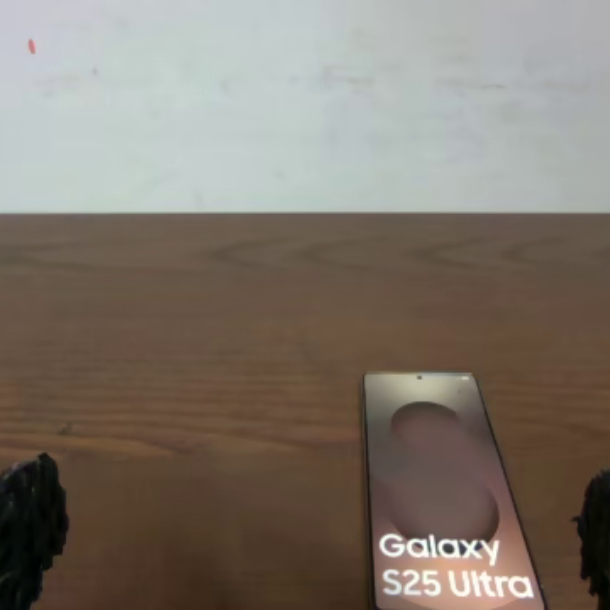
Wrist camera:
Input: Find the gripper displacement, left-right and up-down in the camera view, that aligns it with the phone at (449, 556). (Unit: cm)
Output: right: 6.0; down: 14.6
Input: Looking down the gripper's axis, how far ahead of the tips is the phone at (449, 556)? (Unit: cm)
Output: 10.8
